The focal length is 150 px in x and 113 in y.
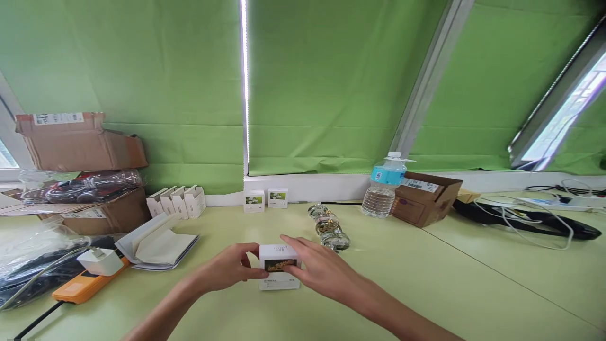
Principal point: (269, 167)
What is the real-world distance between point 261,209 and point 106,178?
1.658 ft

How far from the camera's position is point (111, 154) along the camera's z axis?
1.445ft

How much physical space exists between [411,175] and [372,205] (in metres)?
0.211

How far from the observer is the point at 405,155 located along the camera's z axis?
701 millimetres

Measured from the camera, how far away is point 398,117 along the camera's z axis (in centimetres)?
64.8

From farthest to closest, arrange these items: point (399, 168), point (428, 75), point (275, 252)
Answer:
point (428, 75) → point (399, 168) → point (275, 252)

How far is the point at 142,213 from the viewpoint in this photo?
0.500 meters

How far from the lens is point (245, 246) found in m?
0.291

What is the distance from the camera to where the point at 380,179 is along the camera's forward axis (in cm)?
49.8

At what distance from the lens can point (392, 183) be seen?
19.17 inches

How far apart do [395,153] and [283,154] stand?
0.395 m

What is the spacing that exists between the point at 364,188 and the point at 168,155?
32.82 inches

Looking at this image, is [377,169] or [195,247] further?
[377,169]

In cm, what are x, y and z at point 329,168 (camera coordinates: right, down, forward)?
(29.4, 0.6, 72.6)

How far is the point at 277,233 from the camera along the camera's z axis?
453 millimetres

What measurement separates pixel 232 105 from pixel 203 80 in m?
0.131

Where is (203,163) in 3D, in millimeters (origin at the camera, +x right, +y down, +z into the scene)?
(-252, -20, 569)

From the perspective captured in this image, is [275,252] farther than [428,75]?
No

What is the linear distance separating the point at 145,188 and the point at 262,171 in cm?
44.4

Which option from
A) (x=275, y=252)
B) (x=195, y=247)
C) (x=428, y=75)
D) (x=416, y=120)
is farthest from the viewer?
(x=416, y=120)

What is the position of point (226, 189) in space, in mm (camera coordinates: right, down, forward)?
(-171, 116, 586)

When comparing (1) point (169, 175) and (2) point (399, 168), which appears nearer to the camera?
(2) point (399, 168)

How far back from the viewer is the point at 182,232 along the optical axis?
463mm
